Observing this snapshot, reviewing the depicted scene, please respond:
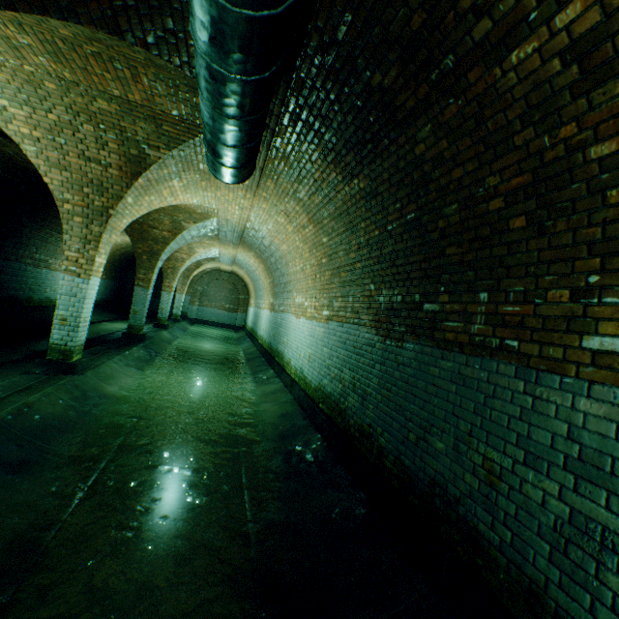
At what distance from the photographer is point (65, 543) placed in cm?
273

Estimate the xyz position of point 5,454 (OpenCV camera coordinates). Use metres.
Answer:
(-3.29, 1.56, 3.35)

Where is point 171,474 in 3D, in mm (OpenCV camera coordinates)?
(-1804, 2158, 4051)

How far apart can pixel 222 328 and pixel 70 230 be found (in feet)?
67.8

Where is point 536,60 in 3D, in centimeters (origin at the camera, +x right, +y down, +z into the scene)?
(138, -151, 188)

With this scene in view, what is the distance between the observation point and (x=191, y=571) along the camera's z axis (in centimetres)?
268

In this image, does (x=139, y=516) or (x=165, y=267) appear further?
(x=165, y=267)

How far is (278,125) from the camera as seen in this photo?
423cm

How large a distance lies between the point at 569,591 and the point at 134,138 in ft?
22.4

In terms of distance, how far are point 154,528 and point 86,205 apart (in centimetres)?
538

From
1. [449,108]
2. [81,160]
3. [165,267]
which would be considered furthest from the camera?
[165,267]

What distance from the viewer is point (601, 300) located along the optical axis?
1.81 meters

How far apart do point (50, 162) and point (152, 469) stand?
520 centimetres

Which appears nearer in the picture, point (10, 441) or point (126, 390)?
point (10, 441)

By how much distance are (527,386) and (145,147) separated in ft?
19.7

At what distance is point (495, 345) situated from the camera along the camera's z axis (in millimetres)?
2453

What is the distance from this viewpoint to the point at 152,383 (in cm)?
733

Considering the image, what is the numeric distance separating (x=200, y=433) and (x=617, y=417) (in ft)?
17.8

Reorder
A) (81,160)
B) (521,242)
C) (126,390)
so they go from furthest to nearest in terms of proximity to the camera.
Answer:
1. (126,390)
2. (81,160)
3. (521,242)

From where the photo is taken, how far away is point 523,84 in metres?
2.00

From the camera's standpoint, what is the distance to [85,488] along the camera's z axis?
3.28 metres

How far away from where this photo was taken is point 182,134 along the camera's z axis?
15.8 ft

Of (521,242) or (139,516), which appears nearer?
(521,242)
